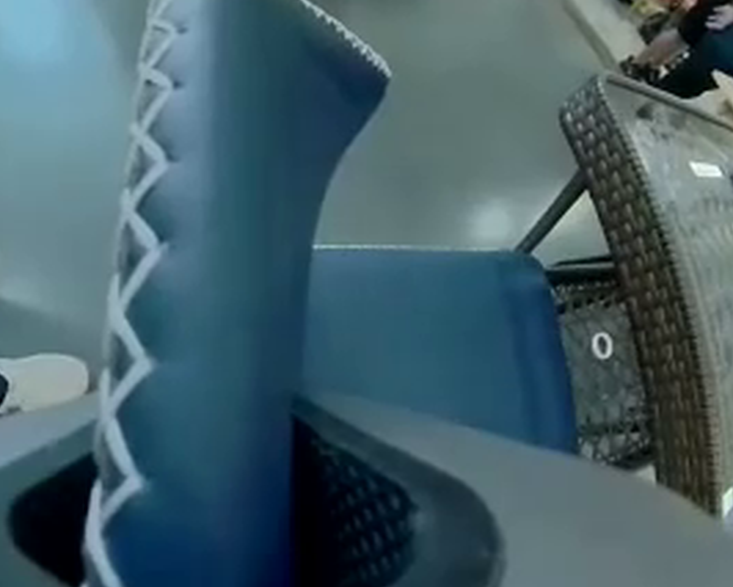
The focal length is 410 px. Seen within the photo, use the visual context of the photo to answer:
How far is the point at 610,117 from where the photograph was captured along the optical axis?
0.424 meters

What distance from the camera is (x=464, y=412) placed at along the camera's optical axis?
22.80 inches

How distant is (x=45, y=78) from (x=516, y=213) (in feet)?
4.831

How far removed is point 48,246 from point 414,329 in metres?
0.763

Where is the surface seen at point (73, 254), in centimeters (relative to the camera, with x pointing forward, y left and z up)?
(74.8, 62.0, 5.8)

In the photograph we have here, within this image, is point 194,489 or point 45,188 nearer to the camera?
point 194,489

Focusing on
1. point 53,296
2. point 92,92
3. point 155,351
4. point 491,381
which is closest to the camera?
point 155,351

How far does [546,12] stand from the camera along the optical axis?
1952 mm

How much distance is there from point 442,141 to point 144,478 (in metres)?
1.359

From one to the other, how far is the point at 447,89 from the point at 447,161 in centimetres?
31.1

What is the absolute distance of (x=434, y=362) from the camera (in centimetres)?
57.5

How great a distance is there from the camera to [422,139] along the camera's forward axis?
1.270 m

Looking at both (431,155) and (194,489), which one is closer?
(194,489)

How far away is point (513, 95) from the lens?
155.2 centimetres

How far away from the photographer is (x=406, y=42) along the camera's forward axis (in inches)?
54.19

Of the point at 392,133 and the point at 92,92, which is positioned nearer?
the point at 92,92

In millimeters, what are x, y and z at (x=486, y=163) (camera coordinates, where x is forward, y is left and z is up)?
(1365, -405, 404)

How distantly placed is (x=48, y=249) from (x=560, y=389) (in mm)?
988

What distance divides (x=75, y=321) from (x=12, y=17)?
96.6 centimetres

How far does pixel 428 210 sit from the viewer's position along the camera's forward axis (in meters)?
1.205

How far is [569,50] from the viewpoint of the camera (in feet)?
6.232

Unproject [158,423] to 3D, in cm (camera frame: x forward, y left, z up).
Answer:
(7.6, 3.9, -2.7)

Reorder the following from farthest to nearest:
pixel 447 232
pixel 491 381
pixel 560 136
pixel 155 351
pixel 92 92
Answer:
pixel 560 136
pixel 447 232
pixel 92 92
pixel 491 381
pixel 155 351
